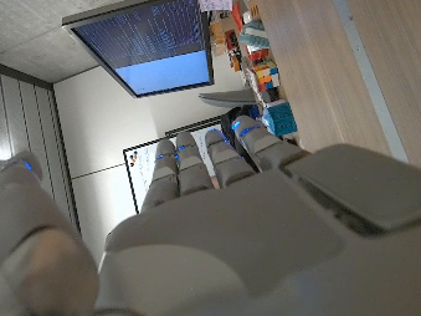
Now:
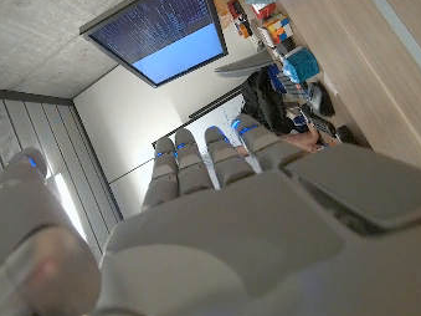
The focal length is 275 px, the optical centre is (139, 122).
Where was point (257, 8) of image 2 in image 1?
[251, 49]
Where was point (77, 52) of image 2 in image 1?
[67, 39]
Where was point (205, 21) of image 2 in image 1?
[197, 47]
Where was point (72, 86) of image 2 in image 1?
[55, 71]
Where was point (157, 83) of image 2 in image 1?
[138, 94]
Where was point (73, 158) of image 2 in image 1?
[40, 145]
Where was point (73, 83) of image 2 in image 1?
[57, 69]
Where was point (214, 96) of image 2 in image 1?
[193, 119]
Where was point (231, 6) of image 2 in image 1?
[228, 37]
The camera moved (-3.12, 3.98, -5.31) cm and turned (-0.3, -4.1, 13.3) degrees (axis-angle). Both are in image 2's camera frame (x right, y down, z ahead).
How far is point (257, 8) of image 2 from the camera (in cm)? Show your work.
Match in image 1: (251, 49)
Lens distortion: small, but non-square pixels can throw off triangulation
Depth by eye ≈ 80.4 cm
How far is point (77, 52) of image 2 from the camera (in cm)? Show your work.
Match in image 1: (67, 39)
Lens distortion: small, but non-square pixels can throw off triangulation
Depth by eye ≈ 213.4 cm
